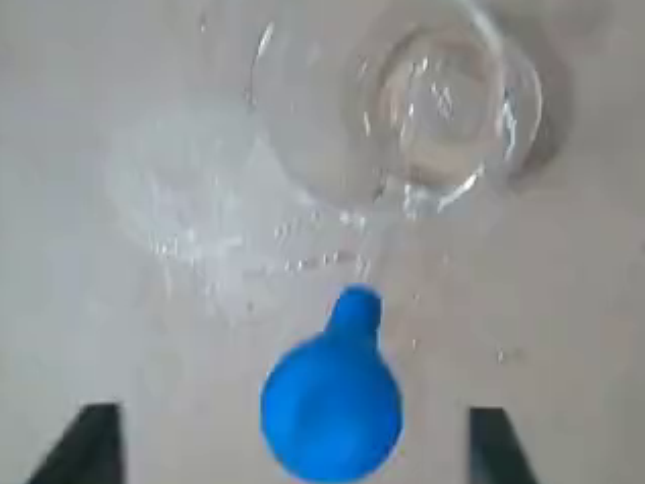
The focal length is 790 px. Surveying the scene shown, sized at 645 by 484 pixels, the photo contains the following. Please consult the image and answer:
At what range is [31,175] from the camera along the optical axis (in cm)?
46.9

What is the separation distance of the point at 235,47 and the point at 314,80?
4.9cm

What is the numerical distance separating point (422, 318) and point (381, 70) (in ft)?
0.402

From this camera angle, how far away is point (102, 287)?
0.457 meters

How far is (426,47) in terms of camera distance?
36.8 cm

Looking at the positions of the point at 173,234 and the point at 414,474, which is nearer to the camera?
the point at 414,474

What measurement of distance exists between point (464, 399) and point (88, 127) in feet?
0.837

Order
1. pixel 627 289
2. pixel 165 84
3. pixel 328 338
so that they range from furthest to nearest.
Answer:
1. pixel 165 84
2. pixel 627 289
3. pixel 328 338

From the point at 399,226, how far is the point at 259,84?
0.105m

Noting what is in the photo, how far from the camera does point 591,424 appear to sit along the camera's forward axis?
36.3 cm

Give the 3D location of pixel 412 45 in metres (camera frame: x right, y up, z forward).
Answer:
(0.043, 0.094, 0.371)

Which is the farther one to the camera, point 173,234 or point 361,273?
point 173,234

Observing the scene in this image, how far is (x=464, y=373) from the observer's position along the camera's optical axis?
38.2cm

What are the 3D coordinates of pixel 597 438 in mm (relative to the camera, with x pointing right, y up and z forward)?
(124, -88, 363)

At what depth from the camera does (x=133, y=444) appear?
45.8cm

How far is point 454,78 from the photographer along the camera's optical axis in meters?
0.364

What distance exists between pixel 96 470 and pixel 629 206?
0.278 m

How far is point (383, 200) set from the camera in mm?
388

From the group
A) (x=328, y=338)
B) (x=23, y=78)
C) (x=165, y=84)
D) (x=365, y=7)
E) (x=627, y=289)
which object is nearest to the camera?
(x=328, y=338)

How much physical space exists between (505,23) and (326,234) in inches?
5.35

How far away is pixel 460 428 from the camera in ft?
1.266

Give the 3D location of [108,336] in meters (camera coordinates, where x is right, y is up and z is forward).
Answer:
(-0.121, -0.053, 0.458)

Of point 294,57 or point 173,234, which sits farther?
point 173,234
